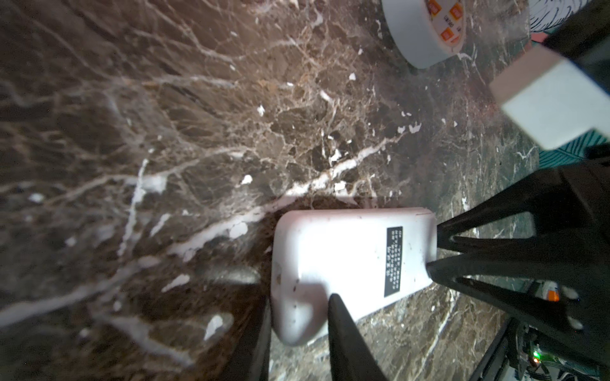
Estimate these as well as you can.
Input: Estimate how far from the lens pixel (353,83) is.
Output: About 0.14 m.
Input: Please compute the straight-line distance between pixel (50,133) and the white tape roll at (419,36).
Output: About 0.20 m.
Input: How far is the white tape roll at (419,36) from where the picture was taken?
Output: About 0.16 m.
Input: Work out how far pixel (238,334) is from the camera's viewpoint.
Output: About 0.09 m.
